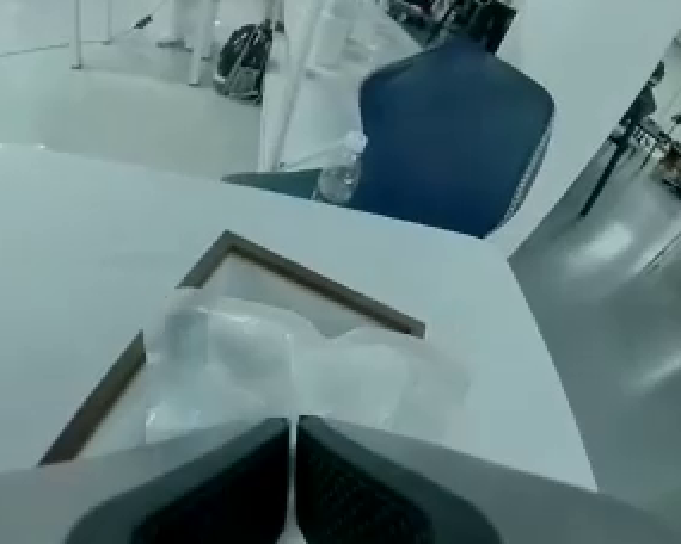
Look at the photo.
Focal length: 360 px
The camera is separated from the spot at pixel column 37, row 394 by 18 centimetres.
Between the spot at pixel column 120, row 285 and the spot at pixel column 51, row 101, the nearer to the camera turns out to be the spot at pixel column 120, row 285.
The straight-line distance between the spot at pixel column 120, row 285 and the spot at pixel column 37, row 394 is 10 centimetres.
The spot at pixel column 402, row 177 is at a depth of 64 centimetres.
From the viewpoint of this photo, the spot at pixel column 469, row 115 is 60 centimetres away.
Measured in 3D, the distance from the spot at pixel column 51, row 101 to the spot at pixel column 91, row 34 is 103 centimetres.
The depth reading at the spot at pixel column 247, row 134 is 164 centimetres.
